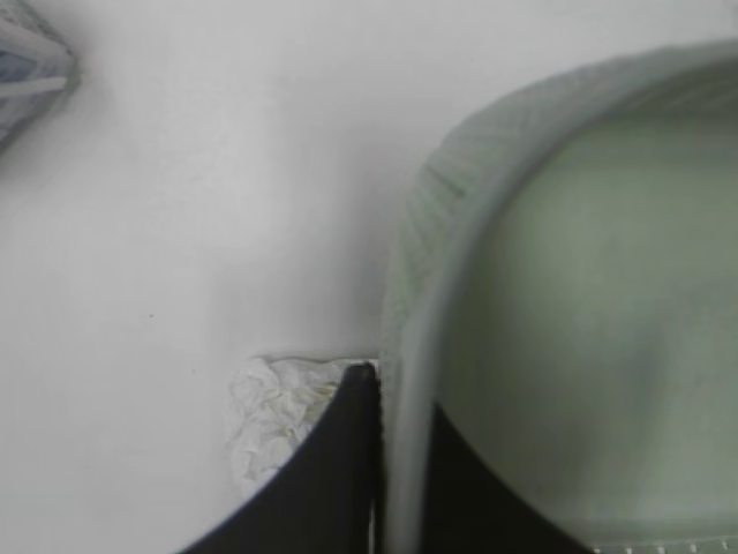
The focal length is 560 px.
From this vantage point, how far off is the spot at pixel (32, 300)? Answer in a sentence.
The z-distance from the camera to the spot at pixel (32, 300) is 21.7 cm.

How far back from the lens is the basket wall at (577, 289)? Answer in a sentence.
The basket wall at (577, 289) has a depth from the camera of 17.2 cm.

